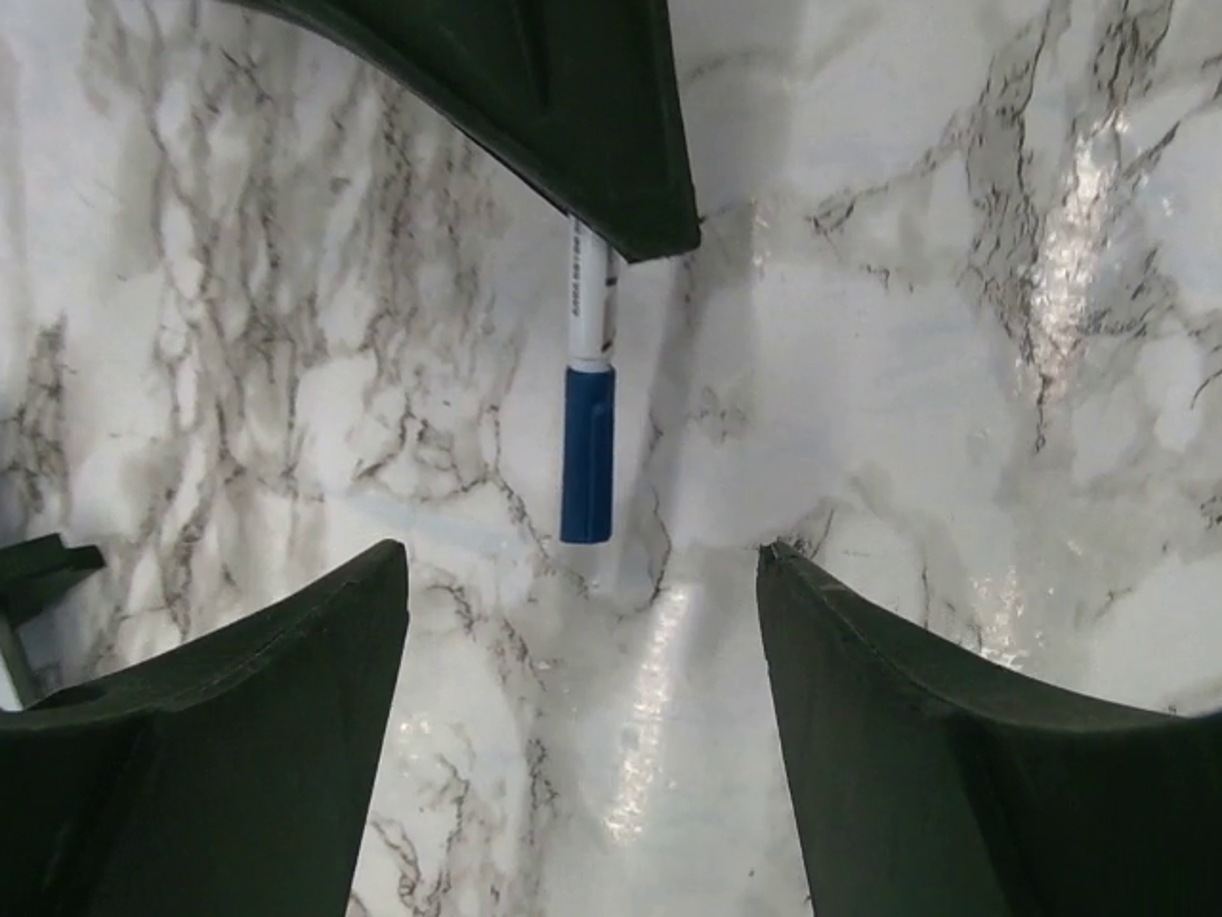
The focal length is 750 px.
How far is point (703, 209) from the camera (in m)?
0.208
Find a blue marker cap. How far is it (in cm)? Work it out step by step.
Location: (587, 488)
Opposite edges: (564, 455), (611, 457)
Apparent span = √((611 − 564)² + (457 − 455)²) = 47 px
Real span ≈ 1.0 cm
Depth = focal length × real span ÷ apparent span = 750 × 1.0 ÷ 47 = 16.0 cm
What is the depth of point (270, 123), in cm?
24.2
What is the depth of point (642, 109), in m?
0.134
